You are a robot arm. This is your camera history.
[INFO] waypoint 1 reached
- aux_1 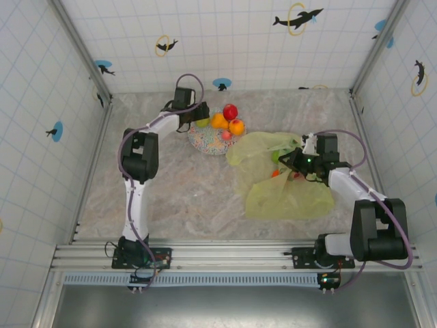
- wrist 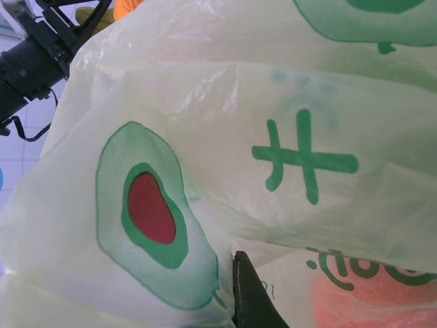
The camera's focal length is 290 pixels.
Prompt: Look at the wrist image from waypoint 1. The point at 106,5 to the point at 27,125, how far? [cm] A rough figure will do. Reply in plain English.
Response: About 53 cm, straight-line.

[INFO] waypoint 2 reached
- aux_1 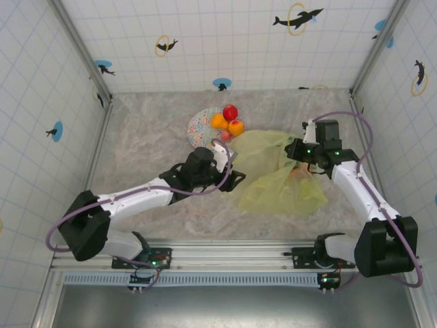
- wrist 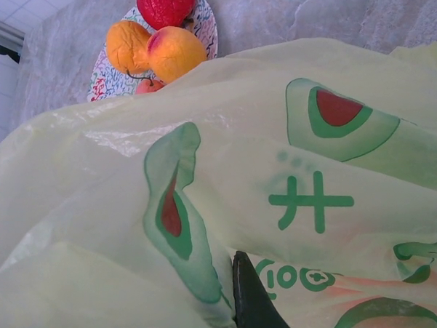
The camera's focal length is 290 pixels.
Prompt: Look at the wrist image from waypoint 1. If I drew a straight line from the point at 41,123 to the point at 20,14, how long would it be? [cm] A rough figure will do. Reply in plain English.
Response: roughly 49 cm

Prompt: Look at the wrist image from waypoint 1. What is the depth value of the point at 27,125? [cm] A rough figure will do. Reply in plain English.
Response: Somewhere near 73 cm.

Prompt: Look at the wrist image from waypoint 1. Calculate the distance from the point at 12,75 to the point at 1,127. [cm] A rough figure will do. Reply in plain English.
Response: About 6 cm, straight-line.

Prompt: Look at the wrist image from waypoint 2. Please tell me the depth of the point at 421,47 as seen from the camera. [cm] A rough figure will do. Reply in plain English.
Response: 21 cm from the camera.

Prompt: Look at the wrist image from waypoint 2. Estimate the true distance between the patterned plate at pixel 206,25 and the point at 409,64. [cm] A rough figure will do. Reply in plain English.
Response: That's roughly 22 cm.

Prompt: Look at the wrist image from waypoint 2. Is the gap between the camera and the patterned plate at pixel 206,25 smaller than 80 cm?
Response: yes

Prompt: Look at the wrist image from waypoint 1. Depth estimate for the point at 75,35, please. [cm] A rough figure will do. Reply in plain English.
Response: Estimated at 32 cm.

